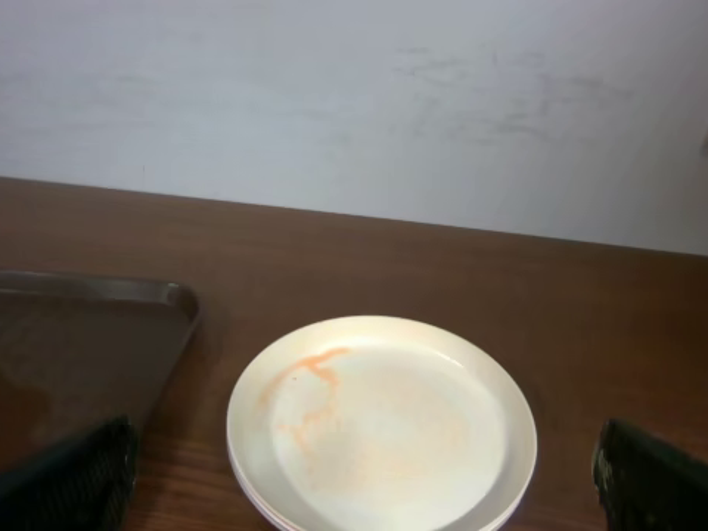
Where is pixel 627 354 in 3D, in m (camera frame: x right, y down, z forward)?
(0.237, 0.077, 0.407)

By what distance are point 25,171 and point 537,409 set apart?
70.6 centimetres

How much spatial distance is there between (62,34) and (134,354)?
1.446ft

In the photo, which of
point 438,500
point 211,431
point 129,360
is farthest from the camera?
point 129,360

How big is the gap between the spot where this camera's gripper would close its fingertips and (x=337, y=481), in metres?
0.199

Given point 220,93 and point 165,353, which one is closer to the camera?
point 165,353

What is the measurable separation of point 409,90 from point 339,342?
1.071 feet

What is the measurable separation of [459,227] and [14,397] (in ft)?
1.598

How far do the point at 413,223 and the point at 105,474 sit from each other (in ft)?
1.824

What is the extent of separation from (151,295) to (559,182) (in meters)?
0.472

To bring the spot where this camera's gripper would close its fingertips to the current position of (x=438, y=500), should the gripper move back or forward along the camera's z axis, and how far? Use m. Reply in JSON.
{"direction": "forward", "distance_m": 0.169}

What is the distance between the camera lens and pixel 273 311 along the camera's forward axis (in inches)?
16.87

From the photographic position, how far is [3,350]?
361 millimetres

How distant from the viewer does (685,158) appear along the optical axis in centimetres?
54.0

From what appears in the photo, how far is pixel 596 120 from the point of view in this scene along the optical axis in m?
0.535

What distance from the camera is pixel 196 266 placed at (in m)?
0.490

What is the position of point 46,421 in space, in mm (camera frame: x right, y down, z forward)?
(-196, 99, 307)

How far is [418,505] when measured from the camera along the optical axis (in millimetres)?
262

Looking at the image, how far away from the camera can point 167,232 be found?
55.2 cm

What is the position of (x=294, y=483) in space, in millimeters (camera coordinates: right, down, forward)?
(-33, 122, 269)

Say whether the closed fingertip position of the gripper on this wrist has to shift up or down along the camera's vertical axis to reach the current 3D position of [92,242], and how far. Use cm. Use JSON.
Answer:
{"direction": "up", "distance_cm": 5.9}

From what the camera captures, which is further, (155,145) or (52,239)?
(155,145)

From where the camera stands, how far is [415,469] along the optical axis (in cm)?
28.2

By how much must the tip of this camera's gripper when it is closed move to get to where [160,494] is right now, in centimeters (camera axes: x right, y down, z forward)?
(-11.0, 9.4, 17.3)

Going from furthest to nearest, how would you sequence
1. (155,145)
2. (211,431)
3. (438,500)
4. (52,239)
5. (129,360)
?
(155,145) → (52,239) → (129,360) → (211,431) → (438,500)

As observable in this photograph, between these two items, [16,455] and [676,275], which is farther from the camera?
[676,275]

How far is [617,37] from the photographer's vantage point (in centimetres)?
49.5
